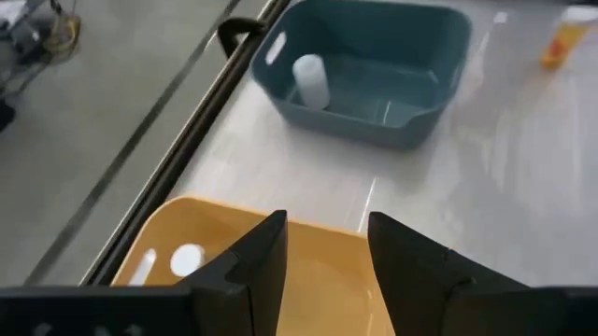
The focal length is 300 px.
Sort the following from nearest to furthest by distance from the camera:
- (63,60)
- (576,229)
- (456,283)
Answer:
1. (456,283)
2. (576,229)
3. (63,60)

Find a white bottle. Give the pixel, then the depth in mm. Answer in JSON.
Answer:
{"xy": [310, 80], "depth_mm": 335}

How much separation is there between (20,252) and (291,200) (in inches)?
71.83

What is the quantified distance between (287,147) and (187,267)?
0.175 m

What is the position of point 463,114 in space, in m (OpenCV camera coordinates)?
(0.181, -0.063, 0.335)

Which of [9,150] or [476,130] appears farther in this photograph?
[9,150]

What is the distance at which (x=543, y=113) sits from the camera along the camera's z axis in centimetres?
31.7

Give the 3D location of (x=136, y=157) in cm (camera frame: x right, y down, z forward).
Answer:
(-89.3, -7.5, 162.9)

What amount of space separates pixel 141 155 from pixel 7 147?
101.9cm

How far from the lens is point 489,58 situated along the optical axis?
0.366m

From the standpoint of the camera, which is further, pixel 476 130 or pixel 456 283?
pixel 476 130

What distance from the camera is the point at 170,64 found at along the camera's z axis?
1.973m

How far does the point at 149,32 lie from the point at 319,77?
239.1cm

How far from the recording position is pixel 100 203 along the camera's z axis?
1.523 m

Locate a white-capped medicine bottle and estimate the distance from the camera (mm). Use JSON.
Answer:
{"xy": [187, 259], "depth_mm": 245}

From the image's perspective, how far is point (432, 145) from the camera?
0.324 meters

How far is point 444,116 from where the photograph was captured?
339mm

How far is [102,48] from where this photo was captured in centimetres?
224.0

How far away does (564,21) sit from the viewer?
1.023 feet
